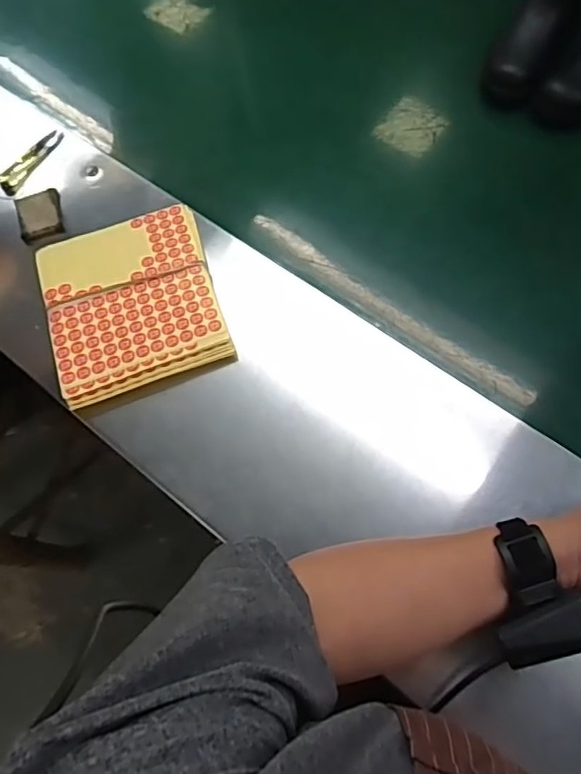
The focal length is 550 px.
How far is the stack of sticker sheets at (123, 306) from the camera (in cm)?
55.7
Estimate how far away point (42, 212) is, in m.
0.62
